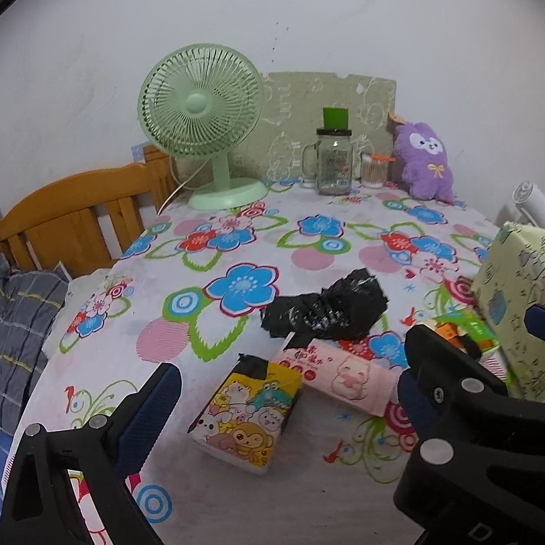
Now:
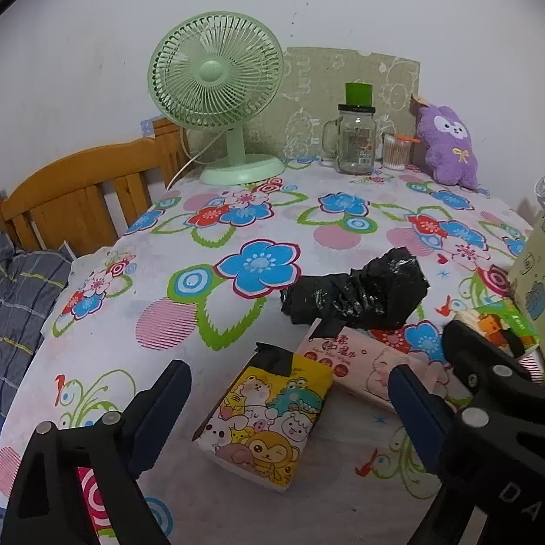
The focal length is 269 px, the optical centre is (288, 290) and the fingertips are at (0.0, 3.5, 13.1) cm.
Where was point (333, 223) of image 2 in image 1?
[309, 245]
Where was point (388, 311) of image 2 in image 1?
[351, 324]
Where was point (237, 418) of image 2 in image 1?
[223, 414]
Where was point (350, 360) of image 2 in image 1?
[318, 367]
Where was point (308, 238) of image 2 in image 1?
[286, 261]
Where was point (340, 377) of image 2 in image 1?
[309, 380]
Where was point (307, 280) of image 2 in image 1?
[281, 300]
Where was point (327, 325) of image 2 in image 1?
[299, 338]
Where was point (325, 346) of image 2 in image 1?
[297, 355]
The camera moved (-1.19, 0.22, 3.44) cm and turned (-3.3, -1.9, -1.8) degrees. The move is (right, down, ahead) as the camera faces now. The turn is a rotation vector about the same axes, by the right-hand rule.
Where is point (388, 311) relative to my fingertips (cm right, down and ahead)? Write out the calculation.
Same point in image 1: (351, 324)
Lens distortion: too large to triangulate
Depth ≈ 17.7 cm
Right of the camera ≈ 6.9 cm
Down from the camera ≈ 1.5 cm
From the fingertips = (right, down, depth) - fingertips = (6.9, 1.5, 17.7) - (0.0, 3.5, 13.1) = (6.9, -2.0, 4.6) cm
Is that point where the fingertips would close? no
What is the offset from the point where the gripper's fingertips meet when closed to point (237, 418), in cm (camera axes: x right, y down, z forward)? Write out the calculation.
Same point in image 1: (223, 414)
Lens distortion: too large to triangulate
Depth ≈ 12.2 cm
Right of the camera ≈ -2.6 cm
Down from the camera ≈ 6.4 cm
From the fingertips = (right, down, depth) - fingertips = (-2.6, 6.4, 12.2) - (0.0, 3.5, 13.1) = (-2.6, 2.9, -0.9) cm
Is that point where the fingertips would close? no
